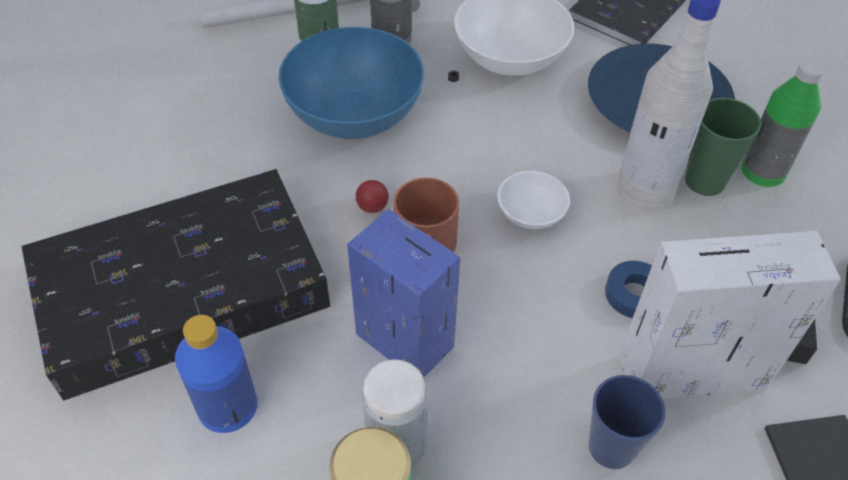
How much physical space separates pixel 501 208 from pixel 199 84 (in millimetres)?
499

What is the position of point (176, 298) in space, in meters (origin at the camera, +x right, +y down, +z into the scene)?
(-0.274, 0.065, 0.943)

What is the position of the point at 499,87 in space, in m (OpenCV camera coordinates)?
(0.111, -0.223, 1.250)

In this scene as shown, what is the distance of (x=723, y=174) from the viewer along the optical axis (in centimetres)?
108.4

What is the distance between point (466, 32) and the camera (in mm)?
1282

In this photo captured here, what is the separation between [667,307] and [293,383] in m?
0.41

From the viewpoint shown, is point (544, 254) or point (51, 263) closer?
point (51, 263)

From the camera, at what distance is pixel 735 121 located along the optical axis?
1087 mm

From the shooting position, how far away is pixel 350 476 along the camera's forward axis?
2.507 ft

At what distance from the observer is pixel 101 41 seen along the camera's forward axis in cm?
130.6

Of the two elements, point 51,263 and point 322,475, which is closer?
point 322,475

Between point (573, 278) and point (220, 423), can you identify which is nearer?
point (220, 423)

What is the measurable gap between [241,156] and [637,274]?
54.4 centimetres

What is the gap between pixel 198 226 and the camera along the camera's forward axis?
1.01m

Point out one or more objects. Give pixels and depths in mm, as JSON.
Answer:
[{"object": "box", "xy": [404, 291], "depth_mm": 829}, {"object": "cup", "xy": [719, 151], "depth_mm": 1048}]

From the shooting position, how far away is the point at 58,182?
3.695 feet

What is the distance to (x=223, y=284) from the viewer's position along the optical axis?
956mm

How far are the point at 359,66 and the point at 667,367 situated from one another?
0.63 meters
